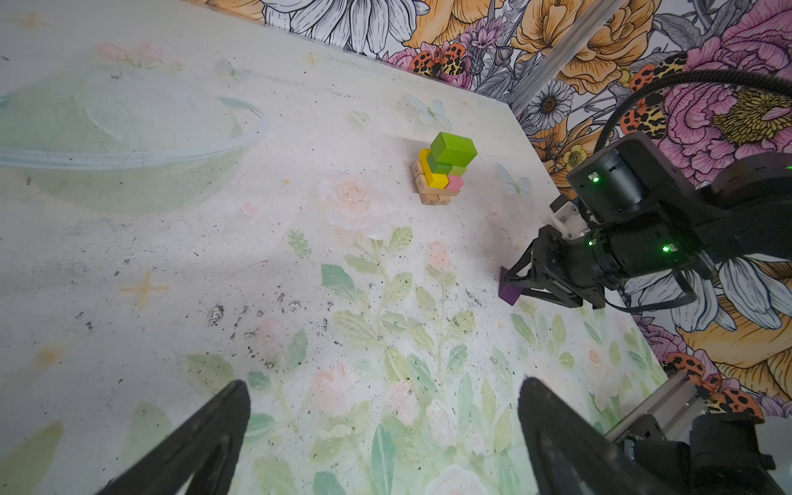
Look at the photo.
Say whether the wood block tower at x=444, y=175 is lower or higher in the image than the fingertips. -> higher
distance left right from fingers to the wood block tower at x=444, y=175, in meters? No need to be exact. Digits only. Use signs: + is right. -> +0.10
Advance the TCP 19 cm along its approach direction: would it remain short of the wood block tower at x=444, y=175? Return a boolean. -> true
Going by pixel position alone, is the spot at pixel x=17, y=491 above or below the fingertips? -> below
